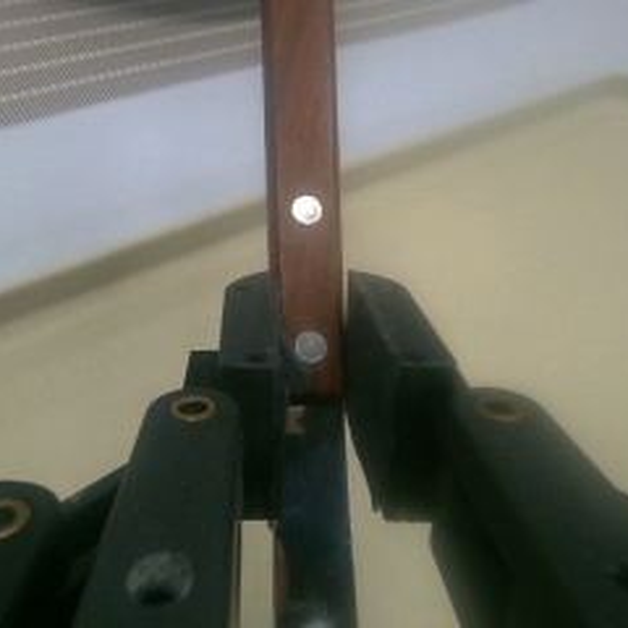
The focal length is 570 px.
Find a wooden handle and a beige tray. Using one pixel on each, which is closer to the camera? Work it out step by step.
Wooden handle: at (310, 223), depth ≈ 10.2 cm
Beige tray: at (595, 247), depth ≈ 23.5 cm
Comparison: 10.2 < 23.5
Closer: wooden handle
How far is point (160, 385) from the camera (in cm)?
16.1
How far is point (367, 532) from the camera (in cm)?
15.7
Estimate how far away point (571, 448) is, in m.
0.07
